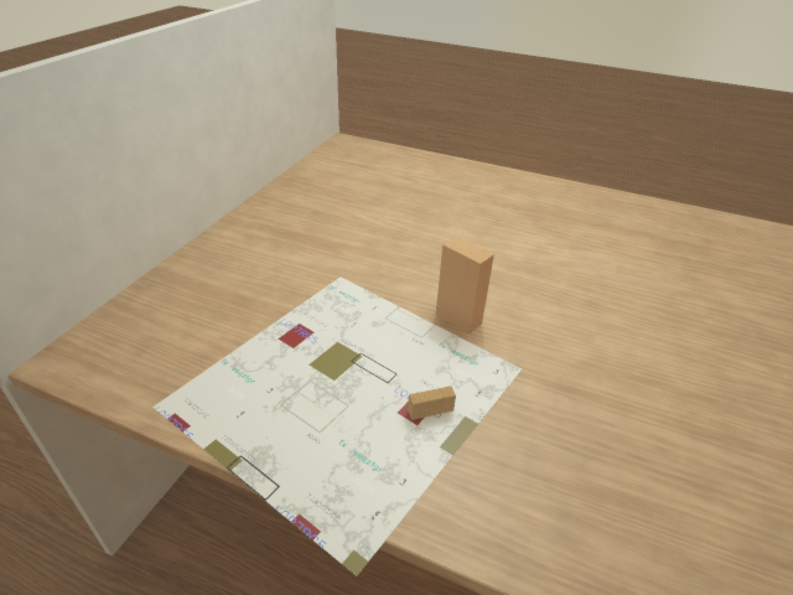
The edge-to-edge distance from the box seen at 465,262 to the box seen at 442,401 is 6.6 in.
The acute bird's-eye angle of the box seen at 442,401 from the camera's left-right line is 16°.
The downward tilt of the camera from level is 39°.
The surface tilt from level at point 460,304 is 90°.
